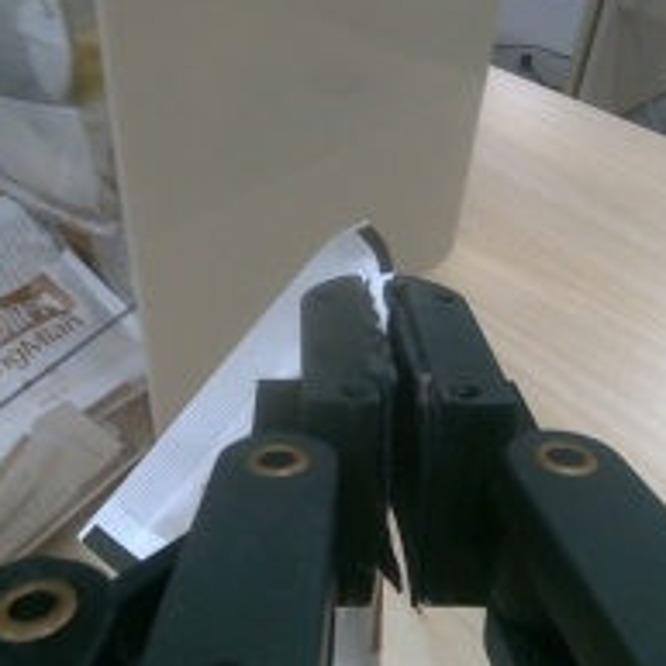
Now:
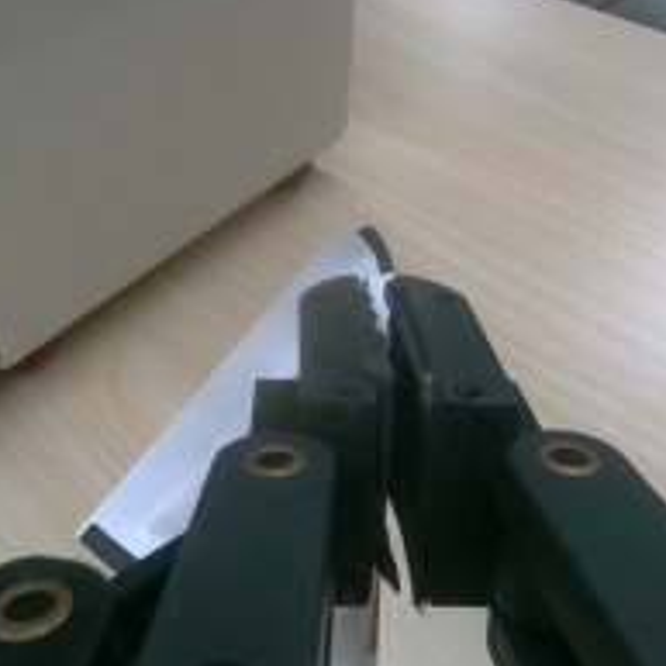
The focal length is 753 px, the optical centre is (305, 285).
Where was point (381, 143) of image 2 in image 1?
[475, 260]
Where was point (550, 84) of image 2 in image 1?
[630, 211]
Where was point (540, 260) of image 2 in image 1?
[625, 387]
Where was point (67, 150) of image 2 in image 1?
[238, 281]
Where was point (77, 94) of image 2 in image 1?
[254, 237]
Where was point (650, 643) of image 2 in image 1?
on the gripper
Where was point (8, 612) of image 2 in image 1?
on the gripper
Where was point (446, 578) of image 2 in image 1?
on the gripper
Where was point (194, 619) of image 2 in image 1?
on the gripper
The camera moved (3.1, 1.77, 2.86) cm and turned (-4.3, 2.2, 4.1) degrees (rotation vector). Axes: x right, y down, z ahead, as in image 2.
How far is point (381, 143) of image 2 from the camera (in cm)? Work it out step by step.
In image 1: (475, 260)
Lens distortion: small
Corrected for the turn = (475, 260) rotated by (4.3, -2.2, -4.1) degrees = (442, 193)
Shift in x = 442 - 381 = 61 px
Pixels from centre = 442 - 305 = 137 px
Depth = (focal length × move right - pixels from centre × move ahead) / shift = (753 × 3.1 - 137 × 2.86) / 61 = (2334.3 - 391.82) / 61 = 1942.48 / 61 = 31.8 cm
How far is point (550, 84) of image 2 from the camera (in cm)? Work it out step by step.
In image 1: (630, 211)
Lens distortion: small
Corrected for the turn = (630, 211) rotated by (4.3, -2.2, -4.1) degrees = (592, 133)
Shift in y = 133 - 84 = 49 px
Pixels from centre = 133 - 285 = -152 px
Depth = (focal length × move down - pixels from centre × move ahead) / shift = (753 × 1.77 - (-152) × 2.86) / 49 = (1332.81 - (-434.72)) / 49 = 1767.53 / 49 = 36.1 cm
